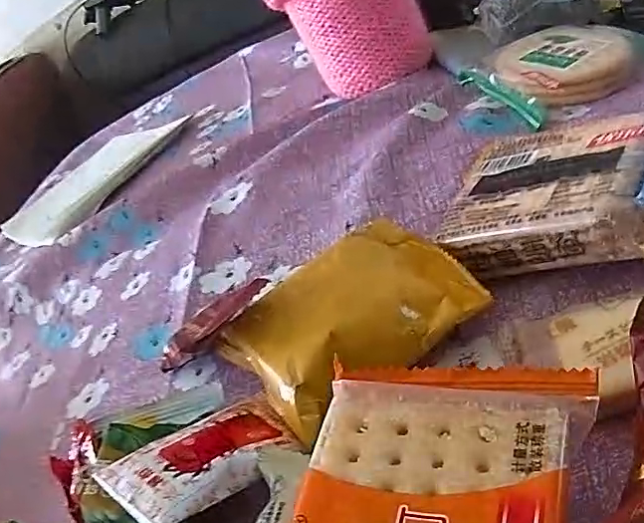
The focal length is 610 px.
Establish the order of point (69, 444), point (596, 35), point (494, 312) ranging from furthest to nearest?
point (596, 35) → point (69, 444) → point (494, 312)

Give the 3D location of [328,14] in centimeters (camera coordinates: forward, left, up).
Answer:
(36.2, 0.0, 15.6)

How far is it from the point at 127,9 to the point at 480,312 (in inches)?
66.76

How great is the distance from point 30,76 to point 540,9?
1.780 m

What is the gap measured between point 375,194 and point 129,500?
0.173m

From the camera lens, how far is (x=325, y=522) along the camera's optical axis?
0.356 feet

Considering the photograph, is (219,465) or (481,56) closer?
(219,465)

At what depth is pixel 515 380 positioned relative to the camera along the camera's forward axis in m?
0.127

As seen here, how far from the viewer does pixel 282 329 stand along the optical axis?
18.9cm

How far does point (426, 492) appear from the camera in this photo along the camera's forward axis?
0.359 ft

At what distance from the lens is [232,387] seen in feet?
0.745

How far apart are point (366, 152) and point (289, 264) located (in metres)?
0.077

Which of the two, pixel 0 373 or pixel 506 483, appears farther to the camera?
pixel 0 373

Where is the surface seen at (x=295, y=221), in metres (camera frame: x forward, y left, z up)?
(0.298, 0.013, 0.020)

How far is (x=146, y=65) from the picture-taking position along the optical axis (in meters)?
1.512

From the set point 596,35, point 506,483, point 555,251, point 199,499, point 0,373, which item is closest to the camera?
point 506,483

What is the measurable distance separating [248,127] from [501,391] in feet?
1.225

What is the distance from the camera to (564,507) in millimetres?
101

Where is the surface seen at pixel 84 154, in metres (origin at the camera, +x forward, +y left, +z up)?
(0.681, 0.278, 0.137)

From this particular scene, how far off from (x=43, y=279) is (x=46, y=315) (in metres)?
0.029

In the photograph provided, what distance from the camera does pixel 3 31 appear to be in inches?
70.14

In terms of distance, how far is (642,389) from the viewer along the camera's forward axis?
0.115 m

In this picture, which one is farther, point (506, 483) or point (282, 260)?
point (282, 260)
